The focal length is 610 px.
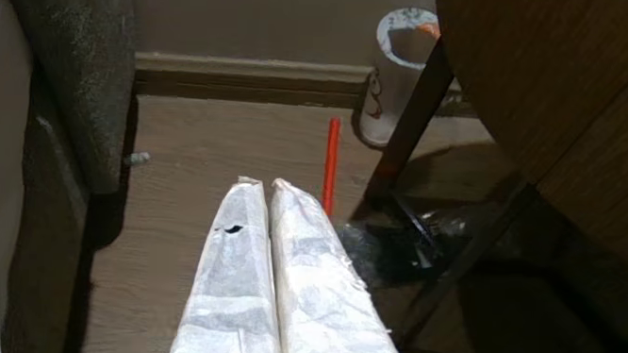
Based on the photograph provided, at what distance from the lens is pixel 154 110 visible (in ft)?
3.033

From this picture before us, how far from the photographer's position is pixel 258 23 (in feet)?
2.785

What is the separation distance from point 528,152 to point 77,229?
0.463 m

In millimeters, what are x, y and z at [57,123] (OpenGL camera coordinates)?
(-238, 51, -539)

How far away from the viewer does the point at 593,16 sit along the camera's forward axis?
0.989 ft

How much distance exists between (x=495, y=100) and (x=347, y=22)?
1.667 ft

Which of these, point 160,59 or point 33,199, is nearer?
point 33,199

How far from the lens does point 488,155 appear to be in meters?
0.964

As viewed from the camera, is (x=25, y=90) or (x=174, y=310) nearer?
(x=25, y=90)

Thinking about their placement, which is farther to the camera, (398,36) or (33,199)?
(398,36)

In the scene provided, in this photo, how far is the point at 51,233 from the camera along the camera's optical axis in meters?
0.530

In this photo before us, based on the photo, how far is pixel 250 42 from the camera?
34.70 inches

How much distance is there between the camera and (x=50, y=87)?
0.514 meters

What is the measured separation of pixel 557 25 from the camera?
1.055ft

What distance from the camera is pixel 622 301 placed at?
0.856 metres

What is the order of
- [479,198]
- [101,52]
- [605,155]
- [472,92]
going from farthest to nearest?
[479,198] → [101,52] → [472,92] → [605,155]

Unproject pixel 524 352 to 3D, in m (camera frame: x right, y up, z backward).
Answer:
(0.259, -0.221, -0.797)

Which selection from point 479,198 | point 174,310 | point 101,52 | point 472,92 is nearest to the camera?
point 472,92

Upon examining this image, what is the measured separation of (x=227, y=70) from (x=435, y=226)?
1.221ft

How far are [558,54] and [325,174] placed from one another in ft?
1.982

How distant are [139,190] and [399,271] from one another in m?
0.378

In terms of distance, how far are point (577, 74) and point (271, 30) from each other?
0.592 metres

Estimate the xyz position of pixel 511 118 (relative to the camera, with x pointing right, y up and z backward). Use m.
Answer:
(0.109, 0.032, -0.372)
